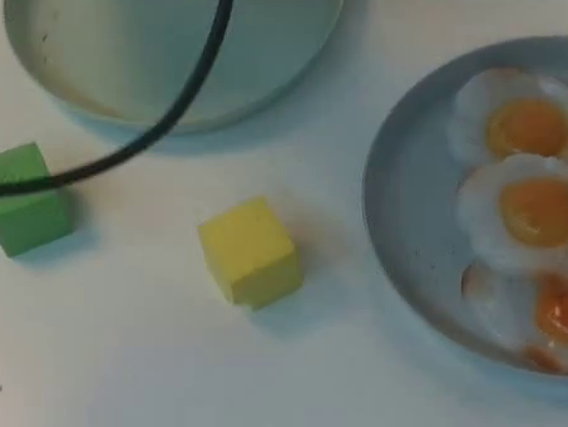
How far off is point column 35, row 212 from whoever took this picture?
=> Around 54.6 cm
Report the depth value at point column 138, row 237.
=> Around 56.5 cm
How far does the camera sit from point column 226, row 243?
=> Around 51.7 cm
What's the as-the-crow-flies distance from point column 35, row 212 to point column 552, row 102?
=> Around 26.0 cm
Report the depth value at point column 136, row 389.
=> Around 52.0 cm
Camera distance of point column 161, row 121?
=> Around 58.2 cm
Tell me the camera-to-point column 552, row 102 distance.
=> Around 57.1 cm
